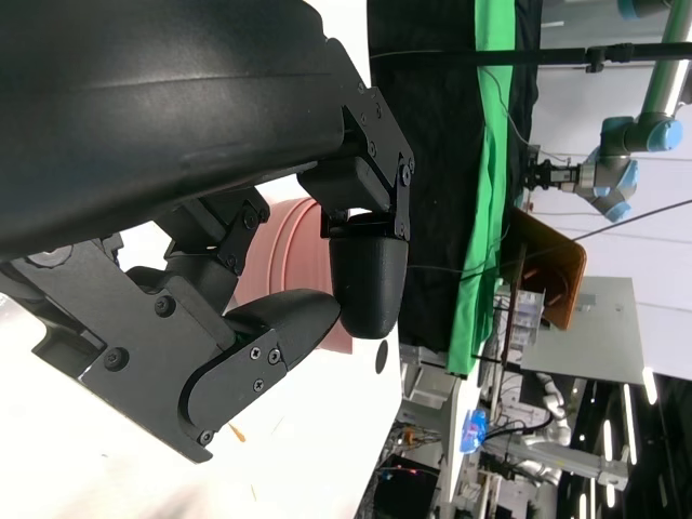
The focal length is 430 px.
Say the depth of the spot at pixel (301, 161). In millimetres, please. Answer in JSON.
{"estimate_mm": 89}
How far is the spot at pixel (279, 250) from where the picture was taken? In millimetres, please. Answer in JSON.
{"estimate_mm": 305}
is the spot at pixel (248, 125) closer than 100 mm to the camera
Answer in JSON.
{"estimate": true}
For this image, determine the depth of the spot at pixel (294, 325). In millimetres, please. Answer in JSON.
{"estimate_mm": 112}
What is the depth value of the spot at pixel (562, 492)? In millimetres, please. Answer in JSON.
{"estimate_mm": 3835}
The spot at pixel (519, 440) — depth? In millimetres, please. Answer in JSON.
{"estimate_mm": 2298}
